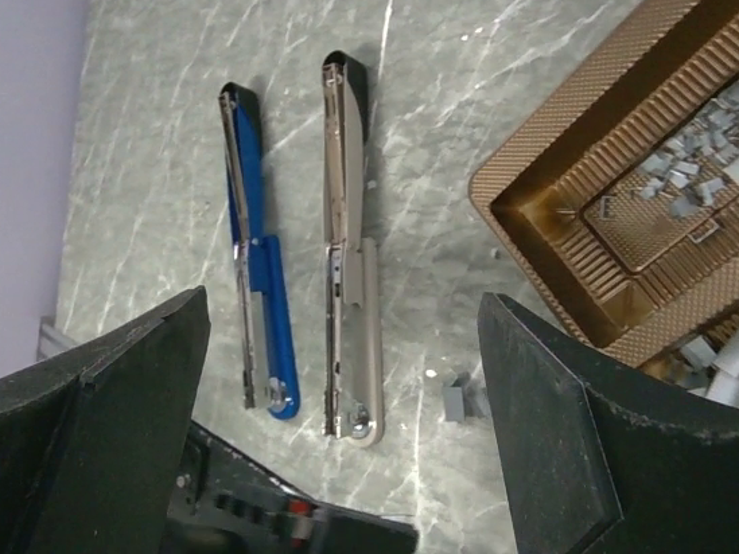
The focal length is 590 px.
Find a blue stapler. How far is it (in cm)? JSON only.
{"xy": [259, 273], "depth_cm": 48.5}
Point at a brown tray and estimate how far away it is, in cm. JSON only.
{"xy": [640, 287], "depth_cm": 31.1}
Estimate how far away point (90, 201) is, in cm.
72.5
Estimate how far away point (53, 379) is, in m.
0.086
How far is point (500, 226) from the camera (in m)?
0.317
